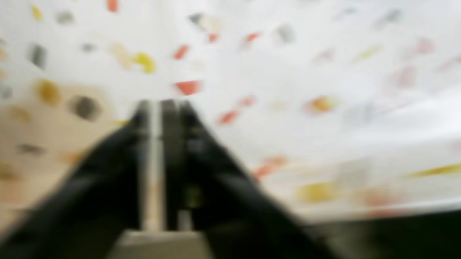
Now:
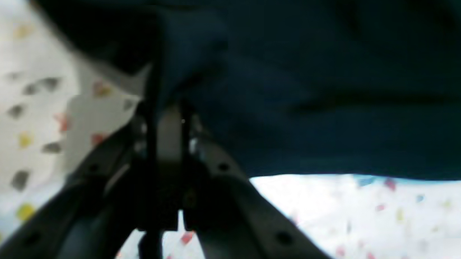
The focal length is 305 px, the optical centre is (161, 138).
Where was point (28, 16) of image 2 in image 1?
out of view
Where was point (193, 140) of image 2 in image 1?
on the gripper
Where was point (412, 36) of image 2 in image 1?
out of view
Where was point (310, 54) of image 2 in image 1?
out of view
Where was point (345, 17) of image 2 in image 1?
out of view
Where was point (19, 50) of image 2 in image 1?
out of view
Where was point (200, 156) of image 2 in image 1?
on the gripper
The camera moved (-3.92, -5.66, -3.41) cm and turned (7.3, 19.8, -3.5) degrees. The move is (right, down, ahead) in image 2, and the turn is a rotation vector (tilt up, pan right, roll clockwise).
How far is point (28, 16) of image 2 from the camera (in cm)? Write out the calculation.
Match in image 1: out of view, so can't triangulate
Depth by eye ≈ 17.4 cm
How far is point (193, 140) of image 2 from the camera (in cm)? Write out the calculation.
Match in image 1: it moves with the camera, so can't triangulate
Depth by eye ≈ 9.9 cm
